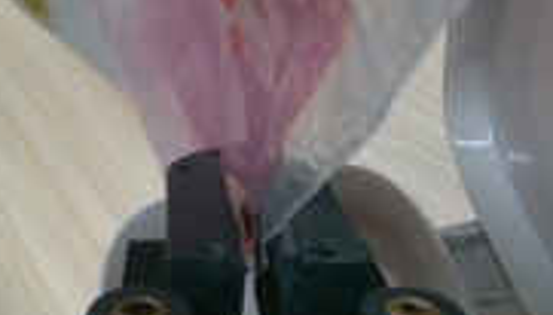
Operator: What's the z-distance of the point at 190,154 from the camera?
Robot: 117 mm.
Operator: How far does the point at 129,123 lie from the point of view of this shot?
Robot: 331 mm.
Operator: Which one is deeper in the image, the point at 319,123 or the point at 209,68?
Robot: The point at 209,68.
Operator: In this picture, how far from the camera is the point at 502,292?
Robot: 134 mm.
Operator: At what distance from the camera does the point at 508,47 appear?
Robot: 133 mm.
Operator: Tell me how far into the scene the point at 539,13 sits, measured from the camera.
Robot: 121 mm.
